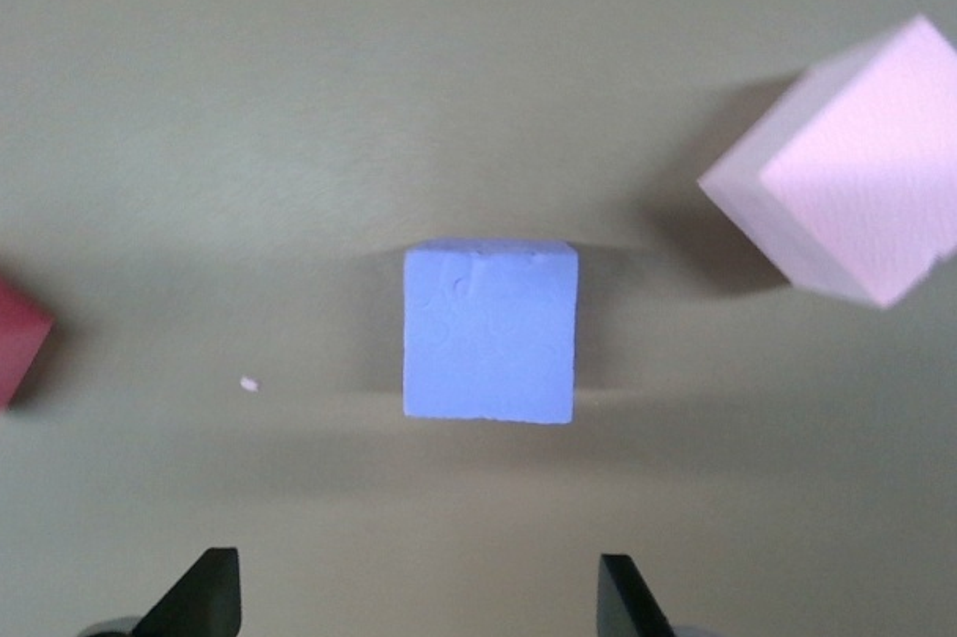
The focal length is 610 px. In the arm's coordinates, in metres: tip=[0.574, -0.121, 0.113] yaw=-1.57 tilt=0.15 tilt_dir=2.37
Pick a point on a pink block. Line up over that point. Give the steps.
Pink block: pixel (849, 167)
Going straight down, the gripper lands at: (462, 440)
Error right in the image ≈ 0.123 m
Error up in the image ≈ 0.109 m
Image right, in the arm's axes = (cos(yaw), sin(yaw)) = (cos(-1.57), sin(-1.57)) = (0.001, -1.000)
Image up, in the arm's axes = (-sin(yaw), cos(yaw)) = (1.000, 0.001)
Move = error right × image right + error up × image up = 0.123 × (0.001, -1.000) + 0.109 × (1.000, 0.001) = (0.109, -0.123) m
Goal = tip + move = (0.574, -0.121) + (0.109, -0.123) = (0.683, -0.244) m
Length of the move = √(0.109² + (-0.123)²) = 0.164 m
Lined up already (within 0.02 m)? 0.164 ≥ 0.02, so no
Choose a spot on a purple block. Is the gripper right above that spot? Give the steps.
Purple block: pixel (488, 332)
Going straight down, the gripper lands at: (462, 440)
Error right in the image ≈ 0.016 m
Error up in the image ≈ 0.059 m
Image right, in the arm's axes = (cos(yaw), sin(yaw)) = (cos(-1.57), sin(-1.57)) = (0.001, -1.000)
Image up, in the arm's axes = (-sin(yaw), cos(yaw)) = (1.000, 0.001)
Move = error right × image right + error up × image up = 0.016 × (0.001, -1.000) + 0.059 × (1.000, 0.001) = (0.059, -0.016) m
Goal = tip + move = (0.574, -0.121) + (0.059, -0.016) = (0.633, -0.137) m
Length of the move = √(0.059² + (-0.016)²) = 0.061 m
Lined up (within 0.02 m)? 0.061 ≥ 0.02, so no
